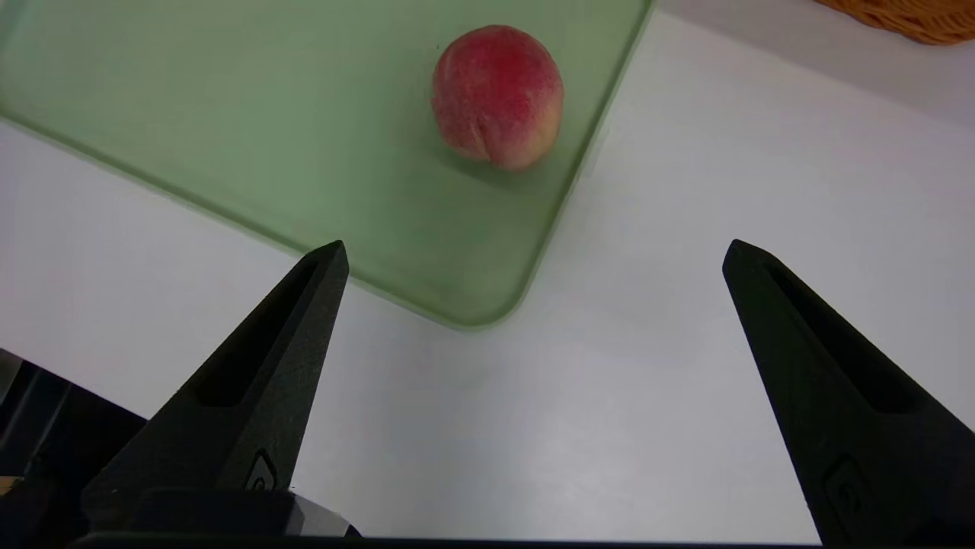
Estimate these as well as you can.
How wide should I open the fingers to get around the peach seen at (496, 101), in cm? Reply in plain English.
A gripper closing on the peach seen at (496, 101) needs an opening of about 6.9 centimetres.
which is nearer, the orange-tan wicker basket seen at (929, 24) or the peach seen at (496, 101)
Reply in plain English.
Between the orange-tan wicker basket seen at (929, 24) and the peach seen at (496, 101), the one that comes first in depth is the peach.
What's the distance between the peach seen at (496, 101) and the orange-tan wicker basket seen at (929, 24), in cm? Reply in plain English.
The distance of the peach seen at (496, 101) from the orange-tan wicker basket seen at (929, 24) is about 26.3 centimetres.
